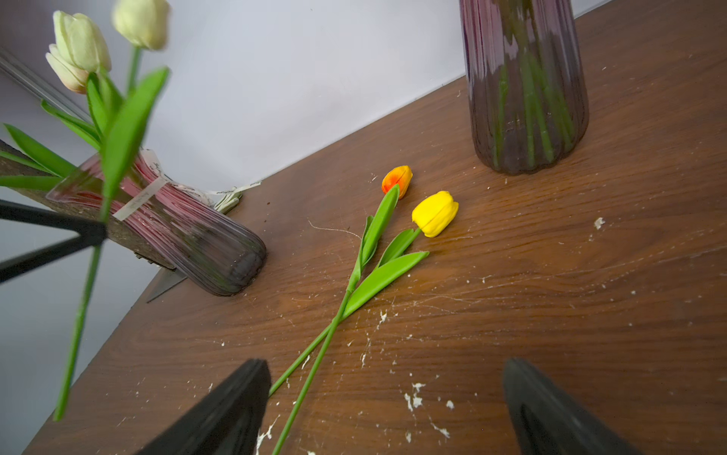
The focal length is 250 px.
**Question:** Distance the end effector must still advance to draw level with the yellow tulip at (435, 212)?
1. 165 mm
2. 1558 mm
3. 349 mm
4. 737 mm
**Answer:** 1

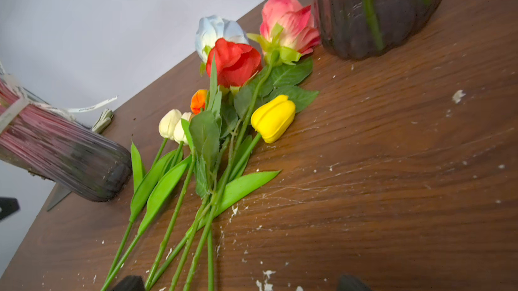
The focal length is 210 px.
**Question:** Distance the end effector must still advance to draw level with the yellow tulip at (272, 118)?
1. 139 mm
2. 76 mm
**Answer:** 1

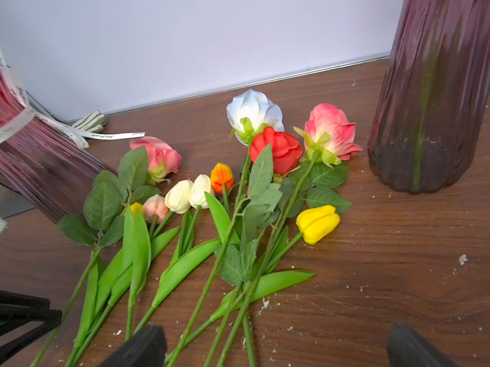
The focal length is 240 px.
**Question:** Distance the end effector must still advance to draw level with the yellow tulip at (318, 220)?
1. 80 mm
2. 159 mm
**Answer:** 2

